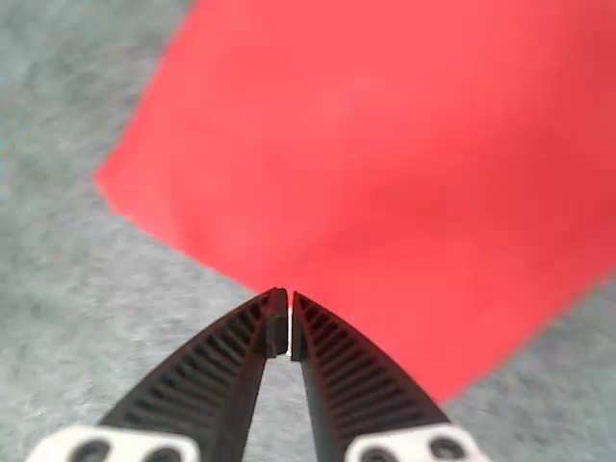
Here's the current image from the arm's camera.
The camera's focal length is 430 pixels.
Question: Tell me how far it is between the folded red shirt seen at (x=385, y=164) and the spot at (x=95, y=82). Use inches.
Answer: about 4.5 inches

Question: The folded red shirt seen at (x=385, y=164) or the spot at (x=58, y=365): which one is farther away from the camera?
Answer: the spot at (x=58, y=365)

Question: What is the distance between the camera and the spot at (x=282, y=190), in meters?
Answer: about 0.176 meters

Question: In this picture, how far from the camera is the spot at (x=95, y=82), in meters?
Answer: about 0.162 meters

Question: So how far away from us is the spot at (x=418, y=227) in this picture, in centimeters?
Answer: about 18.2 centimeters

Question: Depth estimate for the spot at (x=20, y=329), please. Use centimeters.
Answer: about 19.6 centimeters

